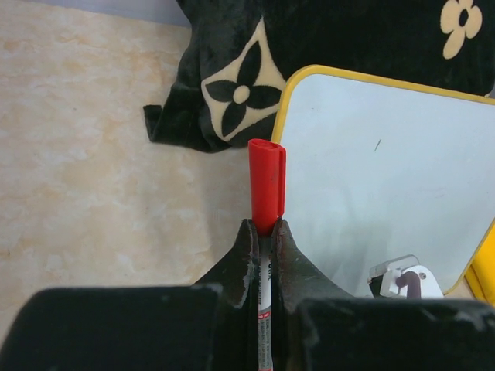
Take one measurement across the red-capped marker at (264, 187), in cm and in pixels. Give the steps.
Real span ≈ 1.3 cm
Edge pixels: (250, 187), (285, 187)
Apparent span = 285 - 250 = 35 px
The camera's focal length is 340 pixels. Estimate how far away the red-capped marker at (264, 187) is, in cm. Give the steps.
Depth = focal length · real span / apparent span = 340 · 1.3 / 35 = 12.6 cm
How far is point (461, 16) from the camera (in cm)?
48.7
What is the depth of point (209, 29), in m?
0.427
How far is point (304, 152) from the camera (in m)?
0.262
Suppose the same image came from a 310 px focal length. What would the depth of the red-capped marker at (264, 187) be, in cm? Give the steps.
Depth = focal length · real span / apparent span = 310 · 1.3 / 35 = 11.5 cm
